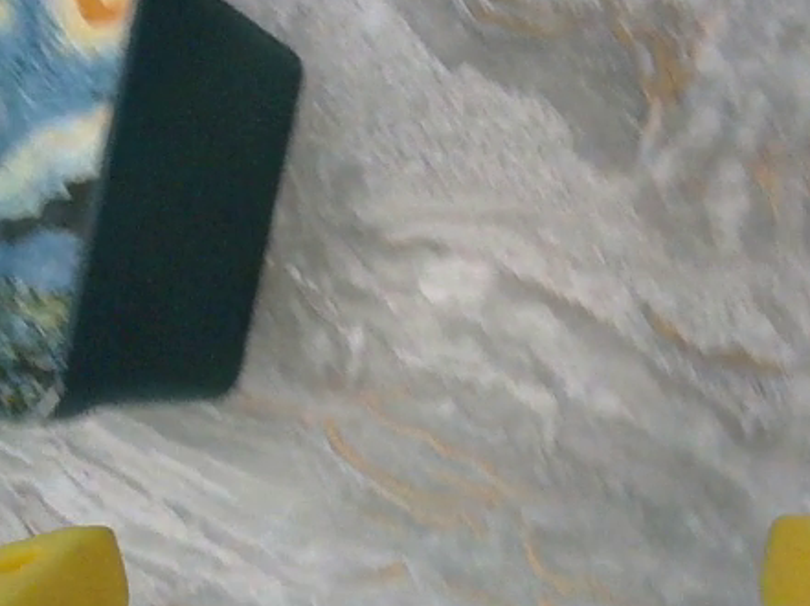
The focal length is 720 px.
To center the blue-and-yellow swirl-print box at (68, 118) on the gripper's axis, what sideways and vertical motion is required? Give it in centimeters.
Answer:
Left by 9.2 centimeters, then up by 3.4 centimeters
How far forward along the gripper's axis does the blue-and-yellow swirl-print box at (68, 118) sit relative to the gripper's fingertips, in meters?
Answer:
Around 0.109 meters
